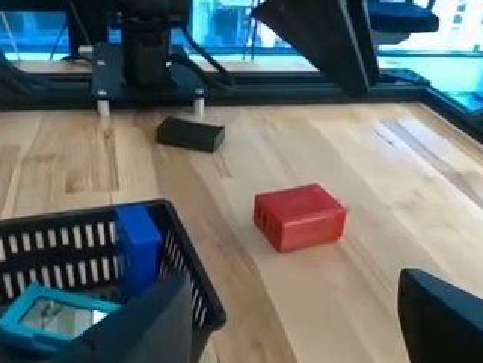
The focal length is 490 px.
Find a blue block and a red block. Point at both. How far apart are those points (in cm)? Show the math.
Blue block: pixel (139, 236), depth ~ 25.1 cm
Red block: pixel (298, 214), depth ~ 35.4 cm
Offset across the image ~ 9.0 cm
Depth offset = 35.4 - 25.1 = 10.3 cm
Distance = sqrt(offset across the image**2 + depth offset**2) = sqrt(9.0**2 + 10.3**2) = 13.7 cm
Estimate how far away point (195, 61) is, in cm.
62.0
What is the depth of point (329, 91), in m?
0.616
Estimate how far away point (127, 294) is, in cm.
27.9
